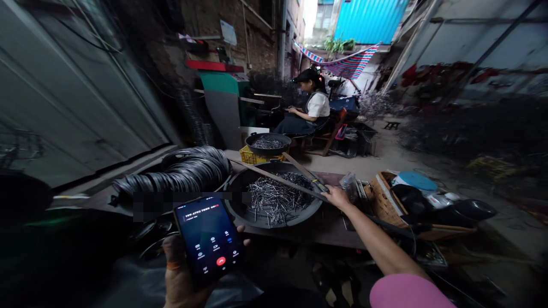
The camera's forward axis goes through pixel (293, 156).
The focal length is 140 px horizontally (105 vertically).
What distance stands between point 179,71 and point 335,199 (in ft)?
7.427

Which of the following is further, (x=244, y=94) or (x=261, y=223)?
(x=244, y=94)

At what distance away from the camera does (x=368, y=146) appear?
1.864 metres

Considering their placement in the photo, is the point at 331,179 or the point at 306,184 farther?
the point at 331,179

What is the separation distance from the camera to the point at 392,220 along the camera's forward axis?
48.8 cm

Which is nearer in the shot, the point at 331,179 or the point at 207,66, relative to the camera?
the point at 331,179

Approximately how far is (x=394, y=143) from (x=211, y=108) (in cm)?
274.0

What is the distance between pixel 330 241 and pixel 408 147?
7.955 ft

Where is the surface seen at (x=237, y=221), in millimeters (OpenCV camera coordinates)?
(-187, 291, 456)

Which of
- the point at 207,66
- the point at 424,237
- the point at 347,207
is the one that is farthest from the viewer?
the point at 207,66

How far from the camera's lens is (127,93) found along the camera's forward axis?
1.011 metres

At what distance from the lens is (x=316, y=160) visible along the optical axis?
1686 mm

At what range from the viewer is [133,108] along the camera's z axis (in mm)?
1093

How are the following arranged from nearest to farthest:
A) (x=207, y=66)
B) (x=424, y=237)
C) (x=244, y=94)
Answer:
1. (x=424, y=237)
2. (x=207, y=66)
3. (x=244, y=94)

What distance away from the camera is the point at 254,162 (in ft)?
4.628

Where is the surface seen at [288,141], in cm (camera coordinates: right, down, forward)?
(-4.4, -19.0, 132.2)

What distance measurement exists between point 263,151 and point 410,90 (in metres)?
5.154

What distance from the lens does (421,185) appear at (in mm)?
518

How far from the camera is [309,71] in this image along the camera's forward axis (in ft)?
3.912

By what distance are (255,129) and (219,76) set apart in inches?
26.67

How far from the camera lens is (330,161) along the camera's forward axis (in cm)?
170.3

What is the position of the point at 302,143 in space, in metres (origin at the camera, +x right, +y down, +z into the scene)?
(0.119, -0.208, 1.664)

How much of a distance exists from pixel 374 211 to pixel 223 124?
1.619 m
